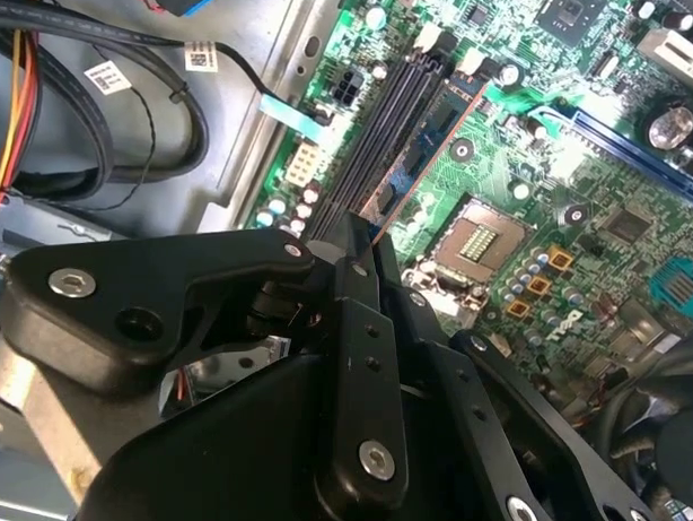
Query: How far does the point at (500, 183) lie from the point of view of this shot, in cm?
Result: 23
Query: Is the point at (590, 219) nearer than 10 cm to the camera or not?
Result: Nope.
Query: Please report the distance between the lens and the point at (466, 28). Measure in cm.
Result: 19
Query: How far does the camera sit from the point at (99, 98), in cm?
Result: 22
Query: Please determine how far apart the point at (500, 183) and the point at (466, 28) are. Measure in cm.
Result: 8
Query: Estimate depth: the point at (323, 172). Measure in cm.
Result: 22
